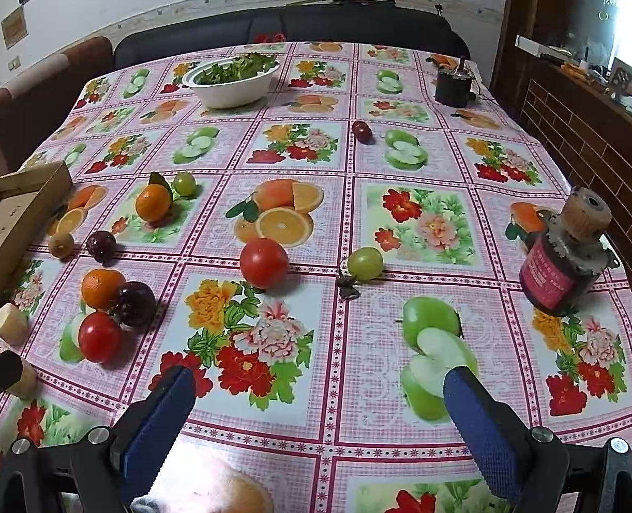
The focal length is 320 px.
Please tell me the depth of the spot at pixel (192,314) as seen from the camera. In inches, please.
Approx. 7.8 in.
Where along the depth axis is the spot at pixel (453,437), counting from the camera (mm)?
Approx. 136 mm.
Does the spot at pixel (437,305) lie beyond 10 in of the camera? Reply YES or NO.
NO.
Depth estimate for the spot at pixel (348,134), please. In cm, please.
Approx. 35.9 cm.
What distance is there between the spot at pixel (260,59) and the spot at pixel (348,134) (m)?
Approx. 0.196 m.
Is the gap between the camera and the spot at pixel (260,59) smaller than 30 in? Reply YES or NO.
YES.
